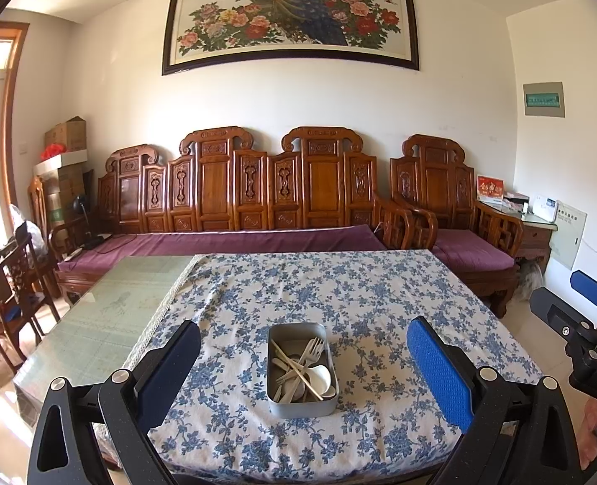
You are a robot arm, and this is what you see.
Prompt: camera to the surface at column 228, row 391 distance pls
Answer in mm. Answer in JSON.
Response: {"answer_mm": 419}

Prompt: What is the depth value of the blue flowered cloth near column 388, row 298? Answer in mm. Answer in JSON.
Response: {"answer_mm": 708}

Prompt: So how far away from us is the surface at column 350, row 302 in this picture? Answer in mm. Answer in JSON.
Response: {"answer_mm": 701}

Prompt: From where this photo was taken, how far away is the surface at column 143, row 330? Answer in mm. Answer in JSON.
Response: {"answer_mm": 566}

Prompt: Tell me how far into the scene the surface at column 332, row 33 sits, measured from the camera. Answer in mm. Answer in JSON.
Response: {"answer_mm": 1294}

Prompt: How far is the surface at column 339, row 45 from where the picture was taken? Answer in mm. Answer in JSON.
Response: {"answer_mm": 1331}

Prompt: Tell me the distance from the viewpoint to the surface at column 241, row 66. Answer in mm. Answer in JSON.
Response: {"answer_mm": 1399}

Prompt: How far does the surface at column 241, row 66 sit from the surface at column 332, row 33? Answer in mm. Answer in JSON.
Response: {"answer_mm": 655}

